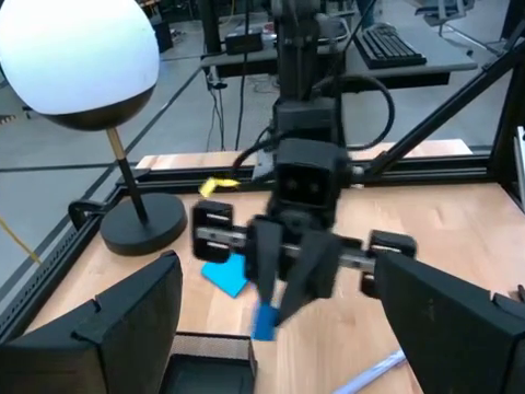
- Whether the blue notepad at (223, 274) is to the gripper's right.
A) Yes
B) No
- B) No
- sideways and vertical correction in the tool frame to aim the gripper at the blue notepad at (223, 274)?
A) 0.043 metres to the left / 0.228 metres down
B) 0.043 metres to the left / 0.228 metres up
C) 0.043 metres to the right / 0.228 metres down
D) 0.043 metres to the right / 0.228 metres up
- A) 0.043 metres to the left / 0.228 metres down
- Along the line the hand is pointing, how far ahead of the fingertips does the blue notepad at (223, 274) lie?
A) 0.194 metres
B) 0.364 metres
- B) 0.364 metres
